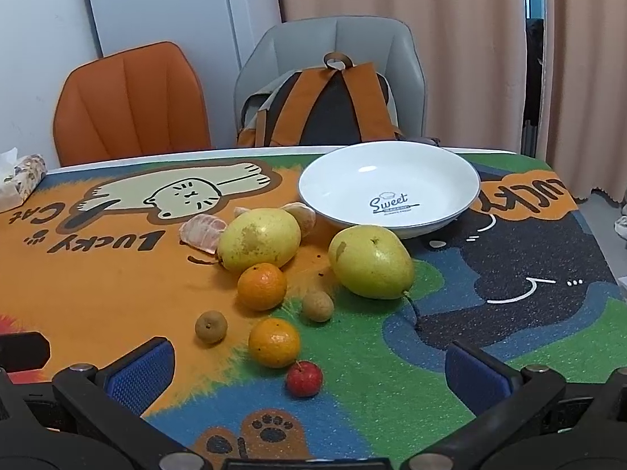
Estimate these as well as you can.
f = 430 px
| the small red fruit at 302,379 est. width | 2.6 centimetres |
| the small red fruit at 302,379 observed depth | 29.1 centimetres |
